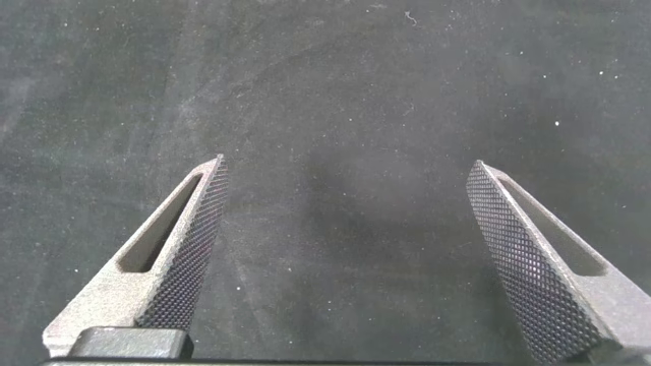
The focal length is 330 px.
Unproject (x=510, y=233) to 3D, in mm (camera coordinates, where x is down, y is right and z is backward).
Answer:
(14, 57, -101)

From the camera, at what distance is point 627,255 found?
0.184 metres

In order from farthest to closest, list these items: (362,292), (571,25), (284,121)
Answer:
(571,25) > (284,121) > (362,292)

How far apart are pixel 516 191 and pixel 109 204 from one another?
196 mm

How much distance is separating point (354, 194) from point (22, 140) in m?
0.193

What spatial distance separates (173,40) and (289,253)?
0.154 metres

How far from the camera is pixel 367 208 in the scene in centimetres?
18.6

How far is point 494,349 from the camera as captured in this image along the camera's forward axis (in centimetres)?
17.0

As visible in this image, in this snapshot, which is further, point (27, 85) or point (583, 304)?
point (27, 85)

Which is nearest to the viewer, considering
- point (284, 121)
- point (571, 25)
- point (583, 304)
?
point (583, 304)

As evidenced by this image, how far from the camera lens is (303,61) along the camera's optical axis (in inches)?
8.18

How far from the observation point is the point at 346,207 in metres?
0.186

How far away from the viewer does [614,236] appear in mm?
186

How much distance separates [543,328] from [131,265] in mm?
108

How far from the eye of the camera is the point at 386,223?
185mm

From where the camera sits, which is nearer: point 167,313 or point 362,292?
point 167,313

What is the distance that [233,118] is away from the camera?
19.7cm

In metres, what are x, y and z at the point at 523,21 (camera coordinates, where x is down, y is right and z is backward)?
(-0.111, 0.135, -0.220)

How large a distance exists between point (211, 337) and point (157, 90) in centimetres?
14.5

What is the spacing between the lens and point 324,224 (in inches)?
7.23

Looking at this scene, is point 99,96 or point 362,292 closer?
point 362,292

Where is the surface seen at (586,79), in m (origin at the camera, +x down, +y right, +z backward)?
(-0.069, 0.170, -0.211)

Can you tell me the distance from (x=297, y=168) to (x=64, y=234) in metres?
0.131
